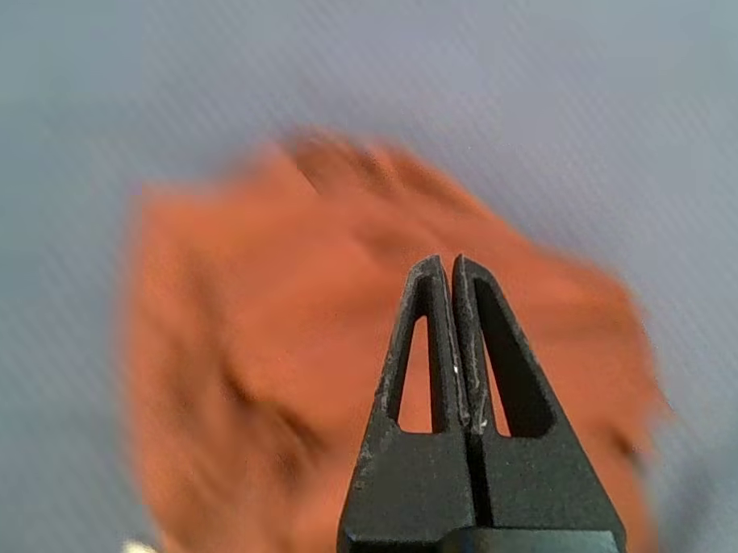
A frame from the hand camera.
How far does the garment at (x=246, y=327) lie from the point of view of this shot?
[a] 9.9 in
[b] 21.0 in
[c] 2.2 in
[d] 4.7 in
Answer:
a
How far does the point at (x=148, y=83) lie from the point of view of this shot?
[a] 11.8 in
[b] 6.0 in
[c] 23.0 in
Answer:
a
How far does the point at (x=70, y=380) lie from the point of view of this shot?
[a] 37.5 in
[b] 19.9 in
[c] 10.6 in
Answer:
c
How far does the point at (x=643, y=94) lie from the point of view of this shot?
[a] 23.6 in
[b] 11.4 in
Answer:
b
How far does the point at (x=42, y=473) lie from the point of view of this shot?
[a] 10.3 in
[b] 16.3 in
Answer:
a
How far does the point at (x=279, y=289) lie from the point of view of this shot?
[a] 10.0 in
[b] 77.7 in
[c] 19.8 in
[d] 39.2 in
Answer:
a
